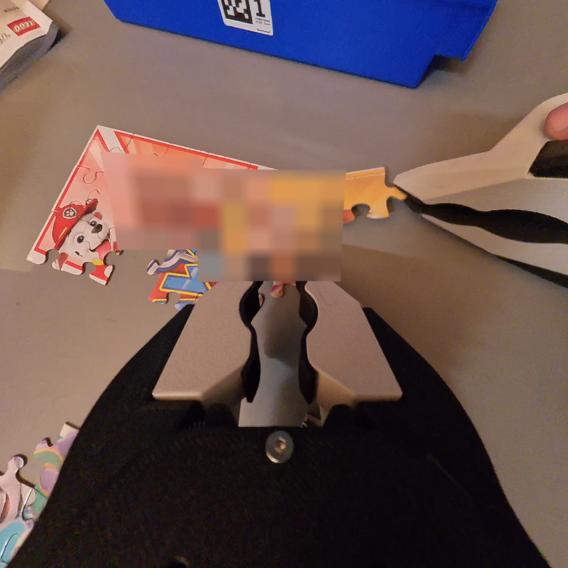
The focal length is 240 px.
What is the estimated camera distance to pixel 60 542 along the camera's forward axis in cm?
4.0

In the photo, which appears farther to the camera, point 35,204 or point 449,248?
point 35,204

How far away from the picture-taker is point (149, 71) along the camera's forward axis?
0.20 meters

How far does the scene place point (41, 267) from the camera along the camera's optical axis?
0.17 metres

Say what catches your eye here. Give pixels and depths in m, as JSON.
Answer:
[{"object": "white packet", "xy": [21, 33], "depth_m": 0.203}, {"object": "grey table", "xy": [92, 353], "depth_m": 0.156}, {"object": "blue bin", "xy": [307, 46], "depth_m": 0.173}]

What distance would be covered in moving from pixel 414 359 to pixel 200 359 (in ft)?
0.22

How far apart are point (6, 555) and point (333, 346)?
9.02 inches

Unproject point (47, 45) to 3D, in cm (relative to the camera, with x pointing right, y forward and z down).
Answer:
(-20.8, 21.0, -21.0)

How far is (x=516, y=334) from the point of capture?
139 millimetres

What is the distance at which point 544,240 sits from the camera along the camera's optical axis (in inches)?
4.30

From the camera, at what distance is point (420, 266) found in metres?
0.15

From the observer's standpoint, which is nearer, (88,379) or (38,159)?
(88,379)

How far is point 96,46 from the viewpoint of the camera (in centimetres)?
20.8

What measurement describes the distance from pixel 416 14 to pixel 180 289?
0.703 feet

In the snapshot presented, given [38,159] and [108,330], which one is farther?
[38,159]

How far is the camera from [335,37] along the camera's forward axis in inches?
6.35

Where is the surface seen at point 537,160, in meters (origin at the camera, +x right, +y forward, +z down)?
(0.092, 0.086, -0.045)

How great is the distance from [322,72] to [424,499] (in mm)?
248
